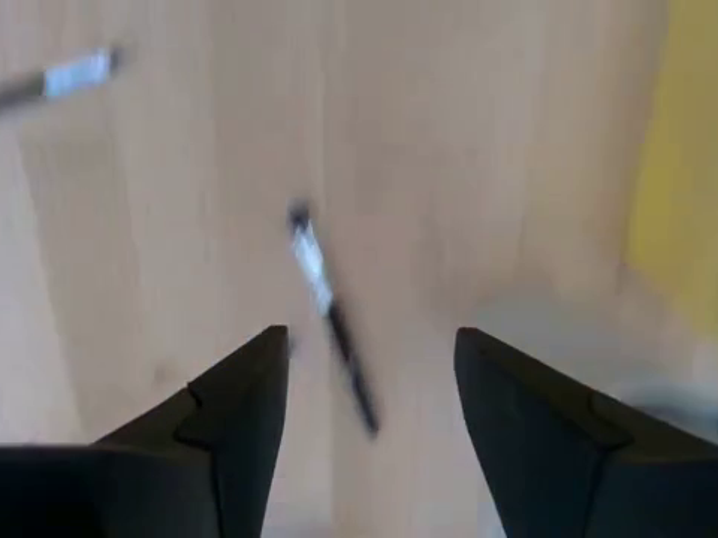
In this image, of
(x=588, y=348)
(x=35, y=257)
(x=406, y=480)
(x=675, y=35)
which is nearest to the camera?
(x=675, y=35)

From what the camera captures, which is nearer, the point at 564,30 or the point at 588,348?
the point at 564,30

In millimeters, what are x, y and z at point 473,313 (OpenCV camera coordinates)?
(57, 22, 246)

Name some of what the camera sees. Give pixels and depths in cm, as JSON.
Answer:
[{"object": "brush", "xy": [334, 322], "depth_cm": 24.4}]

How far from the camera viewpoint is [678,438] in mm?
64

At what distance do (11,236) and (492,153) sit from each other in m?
0.234

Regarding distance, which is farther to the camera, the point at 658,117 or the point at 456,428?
the point at 456,428

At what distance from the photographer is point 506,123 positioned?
21.6cm

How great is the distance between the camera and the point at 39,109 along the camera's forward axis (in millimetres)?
209

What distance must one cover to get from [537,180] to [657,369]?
0.123 meters

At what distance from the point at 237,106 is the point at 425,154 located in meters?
0.087

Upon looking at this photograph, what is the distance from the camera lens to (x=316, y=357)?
0.832 feet

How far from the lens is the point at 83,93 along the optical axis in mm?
207

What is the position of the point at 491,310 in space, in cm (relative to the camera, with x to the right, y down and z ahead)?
(6.5, 2.0, 24.6)

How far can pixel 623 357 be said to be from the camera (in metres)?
0.257

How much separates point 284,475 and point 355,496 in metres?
0.043

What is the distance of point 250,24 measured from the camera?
20.0 cm

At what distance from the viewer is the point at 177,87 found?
8.17 inches
